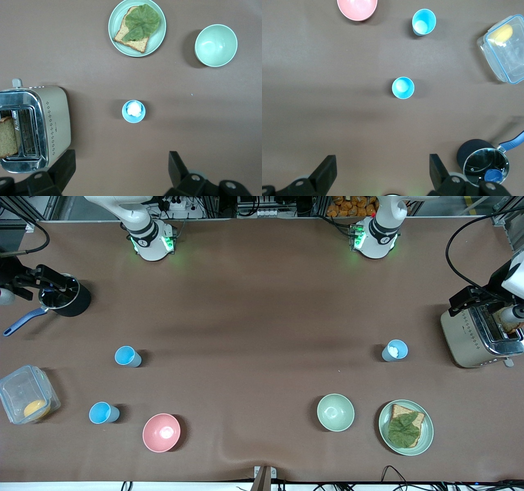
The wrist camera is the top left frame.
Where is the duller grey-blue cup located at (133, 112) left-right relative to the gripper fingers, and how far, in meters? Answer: right by 0.014m
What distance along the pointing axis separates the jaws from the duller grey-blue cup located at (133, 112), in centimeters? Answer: ~40.3cm
